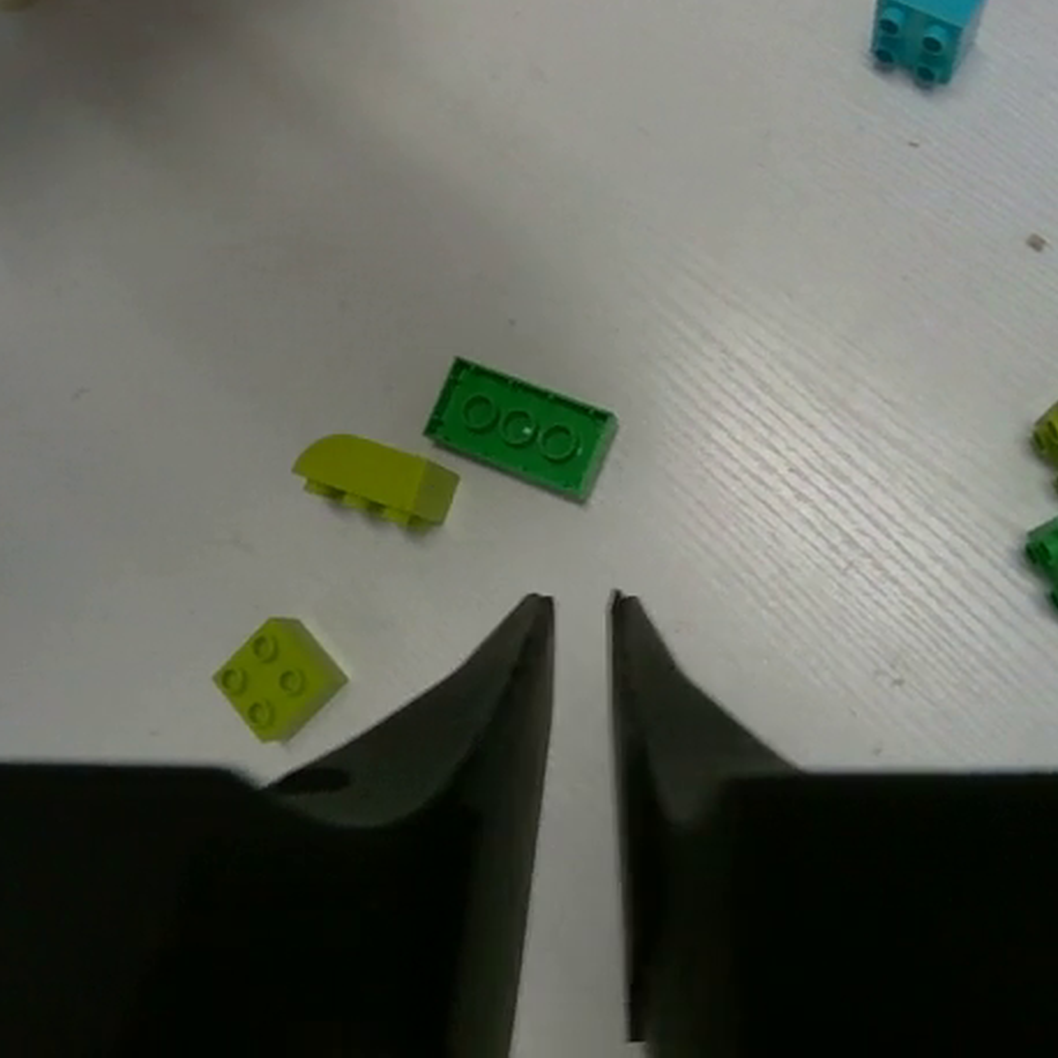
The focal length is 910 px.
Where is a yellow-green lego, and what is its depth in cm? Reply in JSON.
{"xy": [278, 677], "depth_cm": 31.5}
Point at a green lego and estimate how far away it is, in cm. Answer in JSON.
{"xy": [539, 435], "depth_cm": 32.6}
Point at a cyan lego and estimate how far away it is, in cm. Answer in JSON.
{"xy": [929, 1], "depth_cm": 29.6}
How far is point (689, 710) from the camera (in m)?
0.096
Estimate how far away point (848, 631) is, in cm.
30.2
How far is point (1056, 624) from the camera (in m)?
0.290
